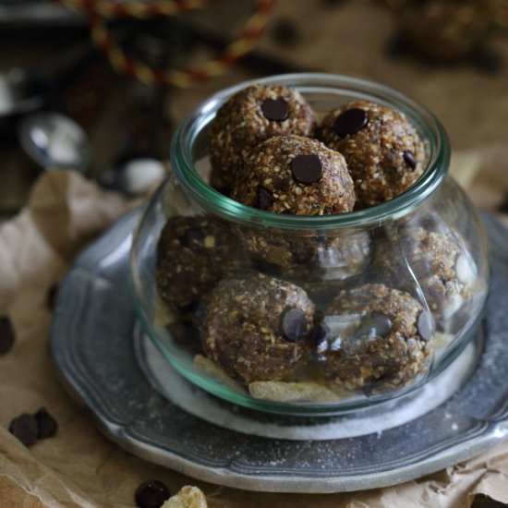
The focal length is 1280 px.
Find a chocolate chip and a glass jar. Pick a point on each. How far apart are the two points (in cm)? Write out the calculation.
Chocolate chip: at (374, 326), depth ≈ 37.8 cm
Glass jar: at (308, 275), depth ≈ 38.2 cm
Gap across the image ≈ 2.4 cm
Depth gap = 38.2 − 37.8 = 0.4 cm
Total distance = √(gap across the image² + depth gap²) = √(2.4² + 0.4²) = 2.4 cm
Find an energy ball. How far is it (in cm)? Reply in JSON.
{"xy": [311, 257], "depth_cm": 37.8}
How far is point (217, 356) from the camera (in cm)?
38.6
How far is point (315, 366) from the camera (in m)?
0.386
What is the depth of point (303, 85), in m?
0.441
